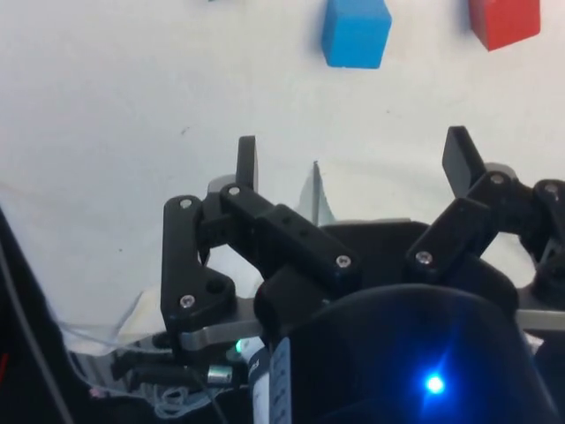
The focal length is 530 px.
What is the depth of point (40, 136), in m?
0.586
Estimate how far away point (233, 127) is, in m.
0.594
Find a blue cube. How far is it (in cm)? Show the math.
Position in the image: (356, 24)
Edges: (323, 34), (387, 34)
Apparent size = 387 - 323 = 64 px
Actual size: about 6.2 cm
Depth = focal length * actual size / apparent size = 530 * 6.2 / 64 = 51.3 cm
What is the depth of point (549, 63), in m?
0.569
